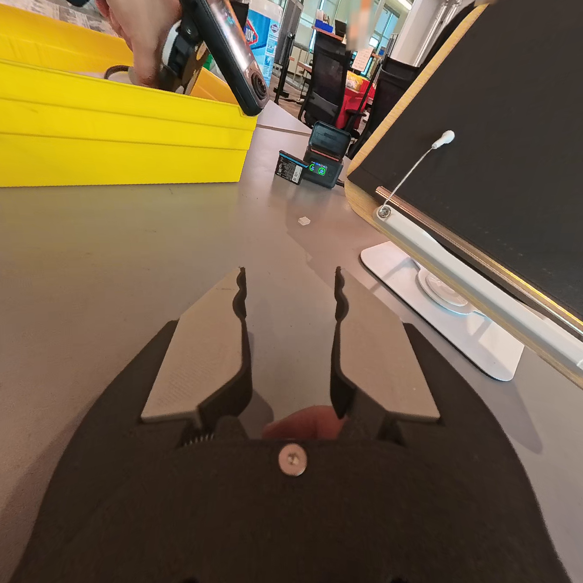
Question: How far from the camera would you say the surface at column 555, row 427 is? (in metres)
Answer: 0.245m

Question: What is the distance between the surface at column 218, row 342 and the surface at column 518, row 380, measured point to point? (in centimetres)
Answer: 35.1cm

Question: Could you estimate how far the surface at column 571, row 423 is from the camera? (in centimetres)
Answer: 25.5cm

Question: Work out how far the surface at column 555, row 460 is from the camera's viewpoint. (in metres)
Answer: 0.218m

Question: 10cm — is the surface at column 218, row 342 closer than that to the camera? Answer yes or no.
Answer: Yes

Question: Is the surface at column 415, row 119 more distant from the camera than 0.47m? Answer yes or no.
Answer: No

